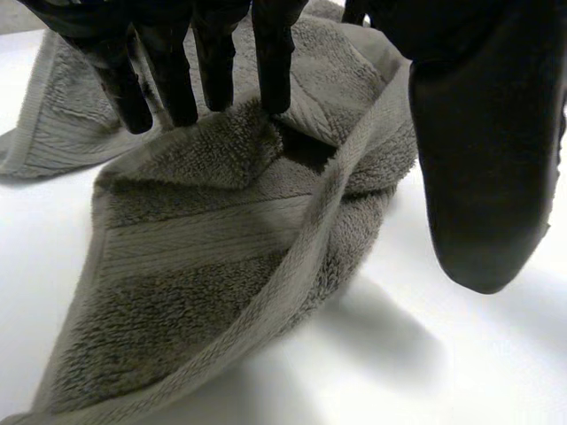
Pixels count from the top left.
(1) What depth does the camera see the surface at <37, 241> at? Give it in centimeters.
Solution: about 20.7 centimeters
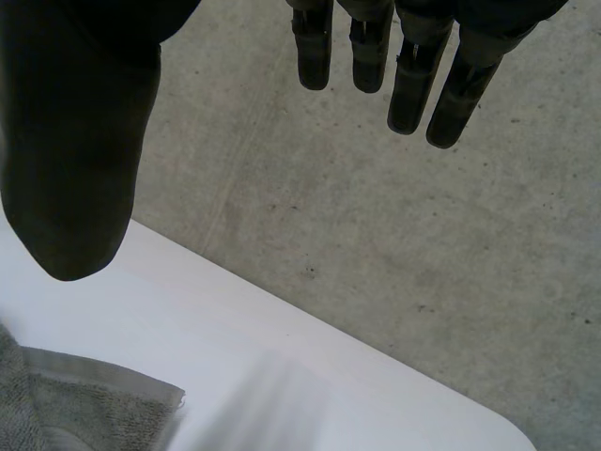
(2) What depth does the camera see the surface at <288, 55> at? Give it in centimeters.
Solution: about 63.9 centimeters
